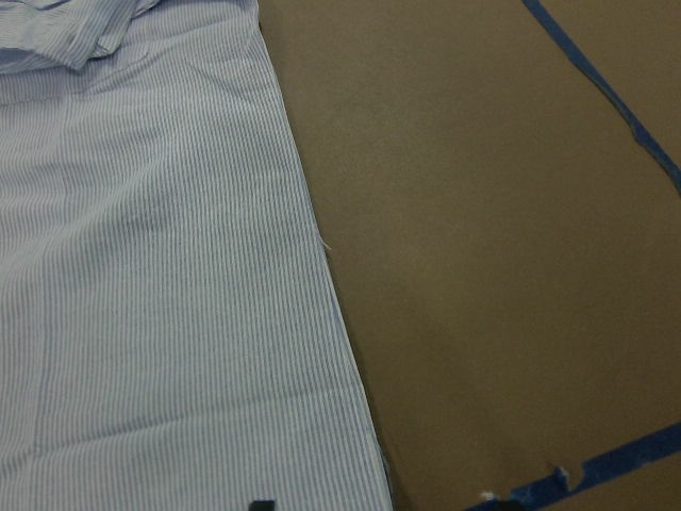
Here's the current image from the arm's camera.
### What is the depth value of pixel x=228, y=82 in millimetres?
328 millimetres

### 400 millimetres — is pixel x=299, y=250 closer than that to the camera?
yes

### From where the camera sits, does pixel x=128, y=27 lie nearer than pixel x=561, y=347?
no

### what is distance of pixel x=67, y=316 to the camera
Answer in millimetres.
264 millimetres

